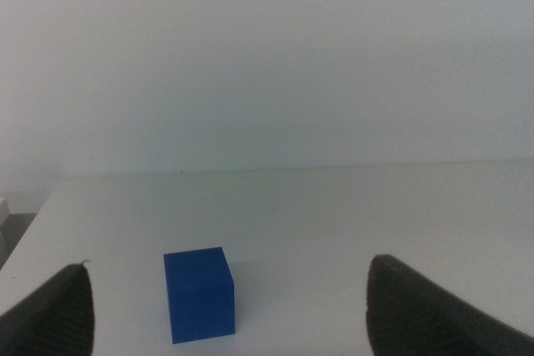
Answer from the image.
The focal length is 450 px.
### For the TCP to reach the blue cube, what translation is needed in the TCP frame? (Unit: centimetres) Format: JSON Count left and down and forward as positive.
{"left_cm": 1.4, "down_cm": 12.5, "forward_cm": 17.6}

